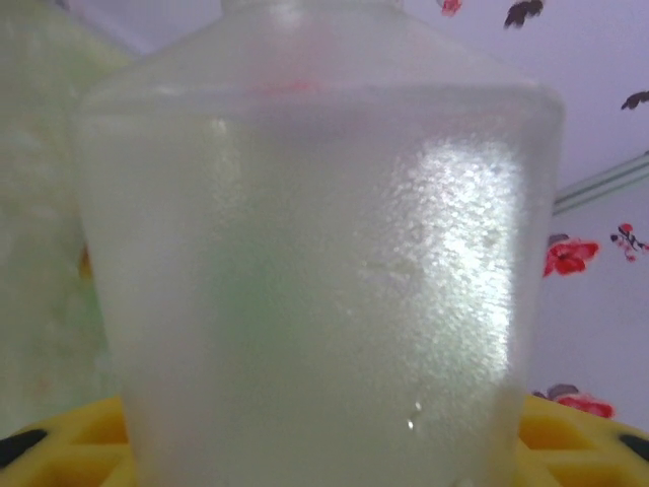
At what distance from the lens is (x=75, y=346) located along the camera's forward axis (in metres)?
0.267

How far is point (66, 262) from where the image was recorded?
284mm

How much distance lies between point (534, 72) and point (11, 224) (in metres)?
0.592

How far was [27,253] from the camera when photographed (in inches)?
10.52

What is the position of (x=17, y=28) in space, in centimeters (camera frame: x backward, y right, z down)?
(-32.8, -25.4, -17.7)

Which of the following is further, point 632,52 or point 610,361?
point 610,361

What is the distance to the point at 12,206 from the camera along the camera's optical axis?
0.272m

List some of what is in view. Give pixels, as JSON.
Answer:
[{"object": "clear bottle", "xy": [325, 264]}]

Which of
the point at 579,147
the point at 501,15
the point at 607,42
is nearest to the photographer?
the point at 501,15

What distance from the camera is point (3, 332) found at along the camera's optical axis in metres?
0.240

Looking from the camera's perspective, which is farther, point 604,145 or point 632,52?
point 604,145

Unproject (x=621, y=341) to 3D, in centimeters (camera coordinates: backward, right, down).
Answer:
(-64.5, 48.5, 16.1)

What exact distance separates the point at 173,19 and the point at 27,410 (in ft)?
1.259

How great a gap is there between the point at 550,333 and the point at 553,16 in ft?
1.703

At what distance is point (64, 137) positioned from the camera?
1.052ft

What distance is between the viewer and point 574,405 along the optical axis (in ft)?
2.161

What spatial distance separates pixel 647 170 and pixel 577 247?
168 mm

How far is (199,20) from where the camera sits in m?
0.422
